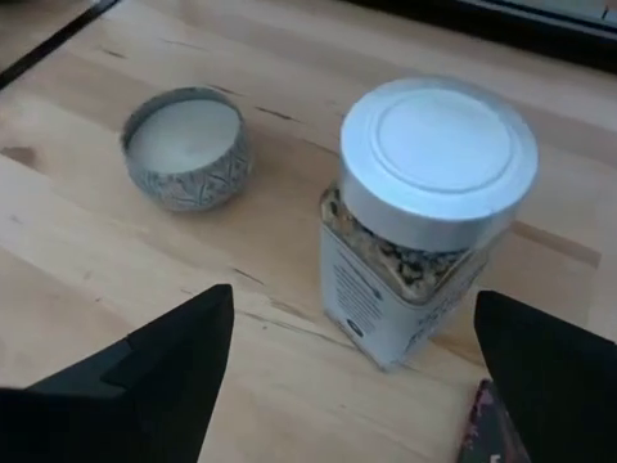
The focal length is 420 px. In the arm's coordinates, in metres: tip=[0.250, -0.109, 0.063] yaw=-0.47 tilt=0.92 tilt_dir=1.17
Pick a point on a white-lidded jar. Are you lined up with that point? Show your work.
White-lidded jar: at (440, 156)
Spot straight below the gripper: (359, 372)
Gap right in the image ≈ 0.019 m
Gap up in the image ≈ 0.020 m
Image right, in the arm's axes = (cos(yaw), sin(yaw)) = (cos(-0.47), sin(-0.47)) = (0.892, -0.453)
Image up, in the arm's axes = (-sin(yaw), cos(yaw)) = (0.453, 0.892)
Move = gap right · image right + gap up · image up = 0.019 · (0.892, -0.453) + 0.020 · (0.453, 0.892) = (0.026, 0.009) m
New position = tip + move = (0.250, -0.109) + (0.026, 0.009) = (0.276, -0.100) m
Length of the move = √(0.026² + 0.009²) = 0.028 m
Lined up (within 0.02 m)? 0.028 ≥ 0.02, so no
